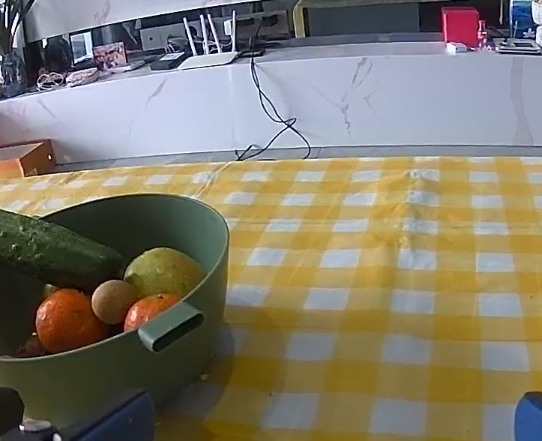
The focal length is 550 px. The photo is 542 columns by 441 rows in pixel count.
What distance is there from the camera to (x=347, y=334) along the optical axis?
0.368 metres

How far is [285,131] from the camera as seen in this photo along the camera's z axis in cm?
188.7

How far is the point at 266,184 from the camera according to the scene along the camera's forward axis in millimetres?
613

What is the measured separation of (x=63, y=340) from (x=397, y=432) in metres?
0.200

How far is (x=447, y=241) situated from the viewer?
45.6 centimetres

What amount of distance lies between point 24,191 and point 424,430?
0.633m

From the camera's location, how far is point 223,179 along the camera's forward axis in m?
0.641

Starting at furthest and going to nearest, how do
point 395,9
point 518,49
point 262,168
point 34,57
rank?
point 34,57 > point 395,9 > point 518,49 > point 262,168

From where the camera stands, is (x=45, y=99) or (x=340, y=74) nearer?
(x=340, y=74)

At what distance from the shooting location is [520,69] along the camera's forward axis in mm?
1601

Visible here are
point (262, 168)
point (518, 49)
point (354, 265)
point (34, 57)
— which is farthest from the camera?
point (34, 57)

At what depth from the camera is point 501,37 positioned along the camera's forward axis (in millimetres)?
1743

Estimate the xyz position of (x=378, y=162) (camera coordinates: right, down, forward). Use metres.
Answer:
(0.121, -0.066, 0.627)

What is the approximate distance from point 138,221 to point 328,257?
0.156 metres

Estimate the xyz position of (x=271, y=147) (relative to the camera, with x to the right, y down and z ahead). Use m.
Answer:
(-0.002, -0.250, 1.923)

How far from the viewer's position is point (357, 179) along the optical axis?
0.594 metres

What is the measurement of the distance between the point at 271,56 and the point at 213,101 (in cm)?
24.9

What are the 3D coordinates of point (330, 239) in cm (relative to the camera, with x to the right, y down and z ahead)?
(5.1, 1.7, 48.8)

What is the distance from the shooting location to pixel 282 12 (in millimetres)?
1981

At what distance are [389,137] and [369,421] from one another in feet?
5.240

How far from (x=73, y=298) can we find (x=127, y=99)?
1.772 metres

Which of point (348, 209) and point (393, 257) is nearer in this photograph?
point (393, 257)

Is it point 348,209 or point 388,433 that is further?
point 348,209
